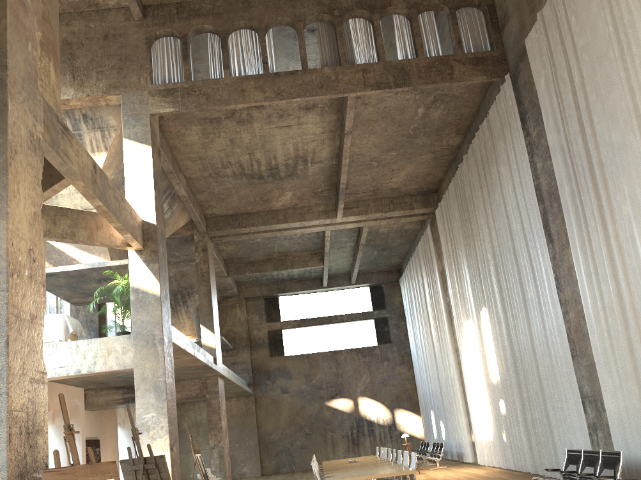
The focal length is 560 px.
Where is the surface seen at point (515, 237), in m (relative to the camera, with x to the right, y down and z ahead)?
(4.44, -0.05, 12.94)

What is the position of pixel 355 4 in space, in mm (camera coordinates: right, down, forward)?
(787, -5318, 13660)

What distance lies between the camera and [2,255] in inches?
173

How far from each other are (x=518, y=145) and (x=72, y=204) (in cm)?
1038

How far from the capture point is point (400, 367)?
2731 centimetres

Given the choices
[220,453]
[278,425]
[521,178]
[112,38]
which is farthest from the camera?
[220,453]

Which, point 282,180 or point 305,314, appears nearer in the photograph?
point 282,180

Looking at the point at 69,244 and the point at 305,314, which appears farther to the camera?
the point at 305,314

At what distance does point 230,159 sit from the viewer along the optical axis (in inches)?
636

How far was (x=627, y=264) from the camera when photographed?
8.63 meters

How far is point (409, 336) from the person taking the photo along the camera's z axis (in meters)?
26.6

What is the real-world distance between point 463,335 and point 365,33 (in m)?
9.32

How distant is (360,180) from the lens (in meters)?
18.4

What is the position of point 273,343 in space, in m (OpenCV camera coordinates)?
(-2.37, 5.15, 27.71)

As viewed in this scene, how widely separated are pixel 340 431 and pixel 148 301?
17.6 meters

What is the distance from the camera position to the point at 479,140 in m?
14.9

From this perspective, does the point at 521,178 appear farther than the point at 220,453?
No

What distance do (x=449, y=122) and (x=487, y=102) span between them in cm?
134

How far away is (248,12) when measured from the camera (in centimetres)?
1357

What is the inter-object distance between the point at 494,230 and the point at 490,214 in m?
0.49

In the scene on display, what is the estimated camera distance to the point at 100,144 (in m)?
13.4

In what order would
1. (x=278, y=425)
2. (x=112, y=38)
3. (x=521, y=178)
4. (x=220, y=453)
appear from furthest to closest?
(x=220, y=453)
(x=278, y=425)
(x=112, y=38)
(x=521, y=178)

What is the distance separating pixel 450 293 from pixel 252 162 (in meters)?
7.81
